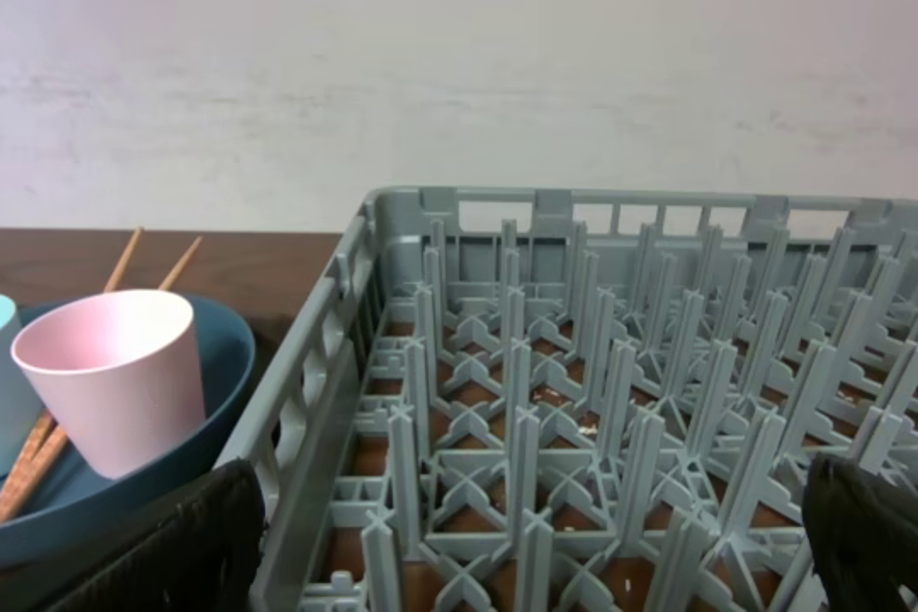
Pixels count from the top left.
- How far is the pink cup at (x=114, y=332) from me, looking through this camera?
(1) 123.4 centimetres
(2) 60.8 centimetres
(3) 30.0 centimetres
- 3
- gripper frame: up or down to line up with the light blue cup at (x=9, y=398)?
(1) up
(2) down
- 2
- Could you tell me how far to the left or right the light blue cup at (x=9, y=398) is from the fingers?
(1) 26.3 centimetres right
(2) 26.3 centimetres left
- 2
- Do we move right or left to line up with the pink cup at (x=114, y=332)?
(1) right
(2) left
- 2
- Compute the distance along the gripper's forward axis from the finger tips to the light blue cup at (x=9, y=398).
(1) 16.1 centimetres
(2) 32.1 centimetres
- 1
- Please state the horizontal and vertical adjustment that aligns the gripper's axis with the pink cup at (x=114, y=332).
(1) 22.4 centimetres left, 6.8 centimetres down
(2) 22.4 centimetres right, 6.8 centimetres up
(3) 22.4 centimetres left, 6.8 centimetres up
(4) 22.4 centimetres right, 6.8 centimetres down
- 1
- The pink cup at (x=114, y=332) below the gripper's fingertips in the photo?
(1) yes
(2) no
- 2
